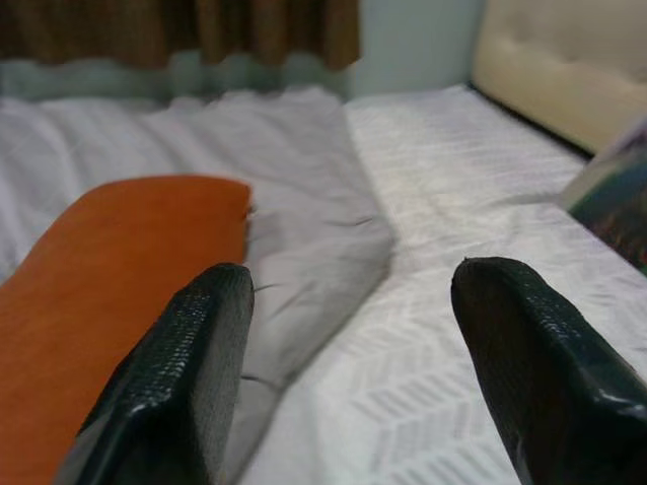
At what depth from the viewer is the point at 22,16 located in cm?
81.1

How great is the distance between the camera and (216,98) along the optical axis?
3.099ft

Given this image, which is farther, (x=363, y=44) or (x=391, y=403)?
(x=363, y=44)

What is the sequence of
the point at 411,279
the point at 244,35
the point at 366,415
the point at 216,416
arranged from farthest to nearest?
the point at 244,35 → the point at 411,279 → the point at 366,415 → the point at 216,416

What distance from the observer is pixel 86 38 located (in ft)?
2.81

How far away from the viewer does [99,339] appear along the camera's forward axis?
25.7 centimetres

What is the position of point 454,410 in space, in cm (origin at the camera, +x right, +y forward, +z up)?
(12.2, 38.1, -15.6)

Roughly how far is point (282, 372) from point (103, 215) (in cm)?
23.1

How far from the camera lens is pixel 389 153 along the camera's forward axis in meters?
0.81

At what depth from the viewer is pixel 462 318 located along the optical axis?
99 millimetres

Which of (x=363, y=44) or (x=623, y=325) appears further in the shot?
(x=363, y=44)

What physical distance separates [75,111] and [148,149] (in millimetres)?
255

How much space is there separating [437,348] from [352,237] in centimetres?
15.8

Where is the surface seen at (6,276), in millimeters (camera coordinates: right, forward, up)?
(-378, 492, -41)

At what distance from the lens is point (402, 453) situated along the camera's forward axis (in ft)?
1.15

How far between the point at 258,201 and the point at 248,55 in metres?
0.47

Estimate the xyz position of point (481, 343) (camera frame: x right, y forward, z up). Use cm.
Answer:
(3.4, 8.8, -2.2)

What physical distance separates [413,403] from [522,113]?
77.9 centimetres

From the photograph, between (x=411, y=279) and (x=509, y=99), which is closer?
(x=411, y=279)

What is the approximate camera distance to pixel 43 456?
0.20m

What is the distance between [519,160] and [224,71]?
671mm

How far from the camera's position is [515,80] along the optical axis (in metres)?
0.92

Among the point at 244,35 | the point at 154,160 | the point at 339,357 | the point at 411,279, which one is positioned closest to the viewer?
the point at 339,357
